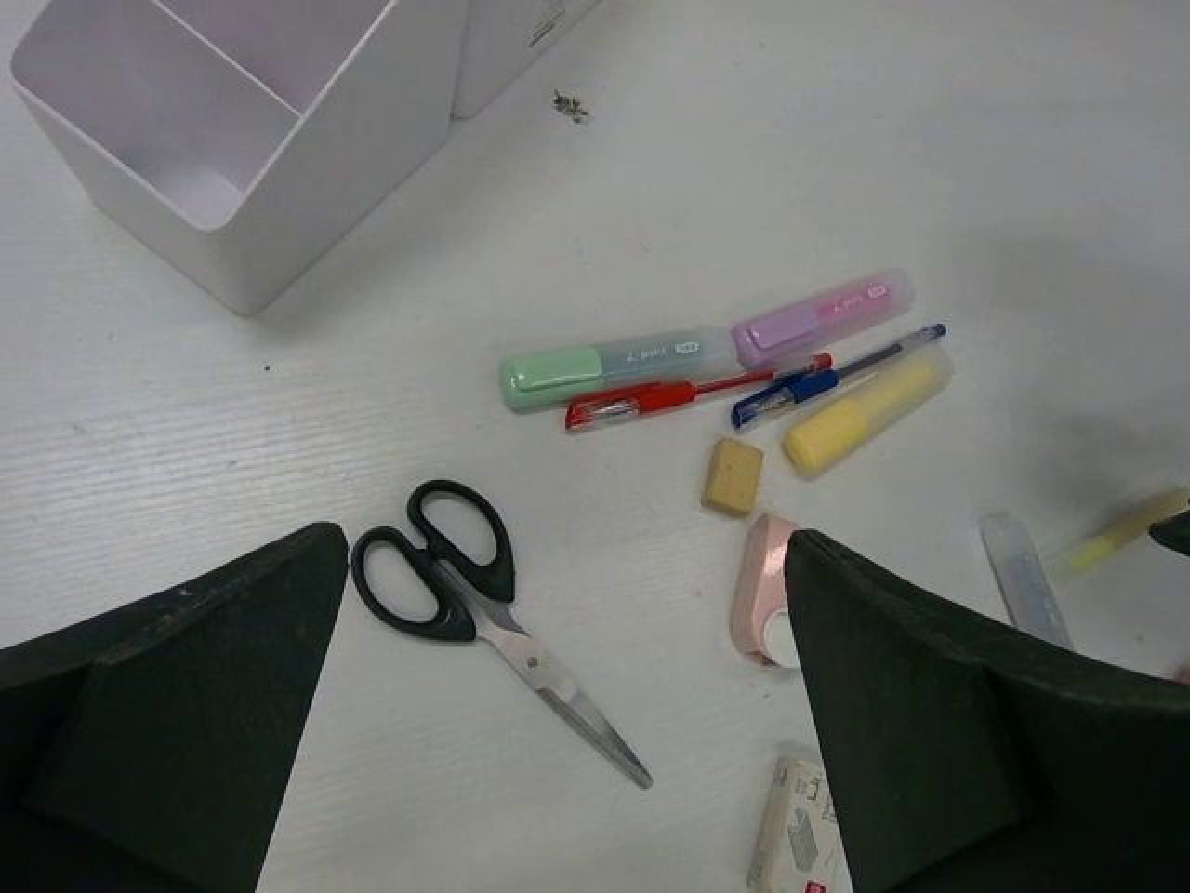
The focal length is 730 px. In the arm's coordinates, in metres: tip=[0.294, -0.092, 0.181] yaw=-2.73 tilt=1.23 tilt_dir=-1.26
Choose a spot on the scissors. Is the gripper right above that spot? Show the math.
Scissors: at (473, 594)
Where the gripper would land: (469, 623)
Error right in the image: about 0.001 m
Error up in the image: about 0.013 m
Image right, in the arm's axes = (cos(yaw), sin(yaw)) = (cos(-2.73), sin(-2.73)) = (-0.916, -0.400)
Image up, in the arm's axes = (-sin(yaw), cos(yaw)) = (0.400, -0.916)
Move = error right * image right + error up * image up = 0.001 * (-0.916, -0.400) + 0.013 * (0.400, -0.916) = (0.004, -0.012) m
Target = tip + move = (0.294, -0.092) + (0.004, -0.012) = (0.298, -0.104) m
Distance to move = sqrt(0.004^2 + (-0.012)^2) = 0.013 m
Lined up (within 0.02 m)? 0.013 < 0.02, so yes
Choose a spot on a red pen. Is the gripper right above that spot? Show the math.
Red pen: at (618, 404)
Where the gripper would land: (469, 623)
Error right in the image: about 0.062 m
Error up in the image: about 0.102 m
Image right, in the arm's axes = (cos(yaw), sin(yaw)) = (cos(-2.73), sin(-2.73)) = (-0.916, -0.400)
Image up, in the arm's axes = (-sin(yaw), cos(yaw)) = (0.400, -0.916)
Move = error right * image right + error up * image up = 0.062 * (-0.916, -0.400) + 0.102 * (0.400, -0.916) = (-0.016, -0.118) m
Target = tip + move = (0.294, -0.092) + (-0.016, -0.118) = (0.278, -0.210) m
Distance to move = sqrt((-0.016)^2 + (-0.118)^2) = 0.119 m
Lined up (within 0.02 m)? 0.119 >= 0.02, so no
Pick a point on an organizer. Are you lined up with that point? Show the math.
Organizer: at (233, 129)
Where the gripper would land: (469, 623)
Error right in the image: about -0.109 m
Error up in the image: about 0.177 m
Image right, in the arm's axes = (cos(yaw), sin(yaw)) = (cos(-2.73), sin(-2.73)) = (-0.916, -0.400)
Image up, in the arm's axes = (-sin(yaw), cos(yaw)) = (0.400, -0.916)
Move = error right * image right + error up * image up = -0.109 * (-0.916, -0.400) + 0.177 * (0.400, -0.916) = (0.171, -0.119) m
Target = tip + move = (0.294, -0.092) + (0.171, -0.119) = (0.465, -0.211) m
Distance to move = sqrt(0.171^2 + (-0.119)^2) = 0.208 m
Lined up (within 0.02 m)? 0.208 >= 0.02, so no
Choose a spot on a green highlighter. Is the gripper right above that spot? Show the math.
Green highlighter: at (543, 380)
Where the gripper would land: (469, 623)
Error right in the image: about 0.024 m
Error up in the image: about 0.106 m
Image right, in the arm's axes = (cos(yaw), sin(yaw)) = (cos(-2.73), sin(-2.73)) = (-0.916, -0.400)
Image up, in the arm's axes = (-sin(yaw), cos(yaw)) = (0.400, -0.916)
Move = error right * image right + error up * image up = 0.024 * (-0.916, -0.400) + 0.106 * (0.400, -0.916) = (0.020, -0.107) m
Target = tip + move = (0.294, -0.092) + (0.020, -0.107) = (0.314, -0.199) m
Distance to move = sqrt(0.020^2 + (-0.107)^2) = 0.109 m
Lined up (within 0.02 m)? 0.109 >= 0.02, so no
